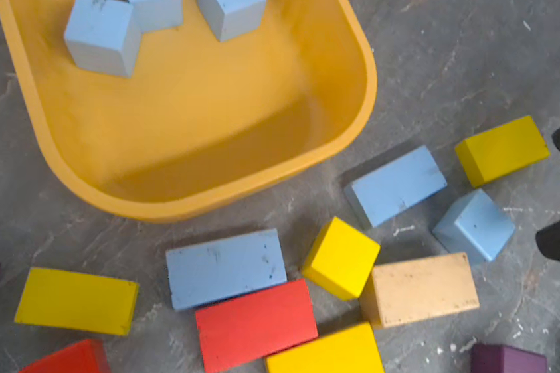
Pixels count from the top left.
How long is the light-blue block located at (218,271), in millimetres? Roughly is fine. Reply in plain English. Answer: Roughly 59 millimetres.
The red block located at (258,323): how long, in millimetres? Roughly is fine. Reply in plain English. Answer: It's about 58 millimetres long.
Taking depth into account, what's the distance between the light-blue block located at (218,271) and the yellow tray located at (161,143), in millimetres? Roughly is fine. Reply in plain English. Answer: ~79 millimetres
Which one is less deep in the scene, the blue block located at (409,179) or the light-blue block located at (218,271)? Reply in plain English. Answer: Looks like the light-blue block.
